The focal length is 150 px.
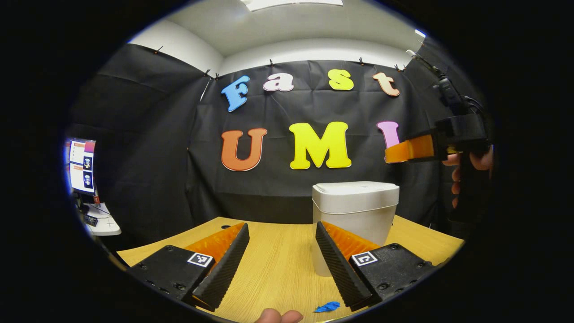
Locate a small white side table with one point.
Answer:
[104, 224]

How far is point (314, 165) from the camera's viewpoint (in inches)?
29.87

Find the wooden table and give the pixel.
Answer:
(268,269)

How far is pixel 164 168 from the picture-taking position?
2.047 feet

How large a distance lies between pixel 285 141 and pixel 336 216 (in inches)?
24.80

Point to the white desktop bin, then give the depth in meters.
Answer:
[354,202], 0.233 meters

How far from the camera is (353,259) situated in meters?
0.064

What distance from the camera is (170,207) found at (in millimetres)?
620

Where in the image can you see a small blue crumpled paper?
(326, 307)

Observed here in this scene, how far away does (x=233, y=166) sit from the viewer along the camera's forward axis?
0.820m

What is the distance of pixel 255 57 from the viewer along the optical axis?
3.443 ft

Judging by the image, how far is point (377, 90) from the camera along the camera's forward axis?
724mm

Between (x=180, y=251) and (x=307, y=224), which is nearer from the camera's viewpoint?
(x=180, y=251)

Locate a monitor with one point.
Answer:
(82, 164)

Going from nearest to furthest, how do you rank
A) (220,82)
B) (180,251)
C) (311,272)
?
1. (180,251)
2. (311,272)
3. (220,82)

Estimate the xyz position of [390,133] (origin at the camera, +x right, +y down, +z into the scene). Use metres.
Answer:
(0.640, -0.211, 0.676)

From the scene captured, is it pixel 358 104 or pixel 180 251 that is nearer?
pixel 180 251

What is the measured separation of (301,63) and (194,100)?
35.76 inches

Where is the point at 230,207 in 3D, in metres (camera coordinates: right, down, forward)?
(-0.320, 0.289, 0.766)

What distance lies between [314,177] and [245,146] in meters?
0.458

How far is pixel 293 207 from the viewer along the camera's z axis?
2.306 feet

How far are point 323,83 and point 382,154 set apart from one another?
0.661 m
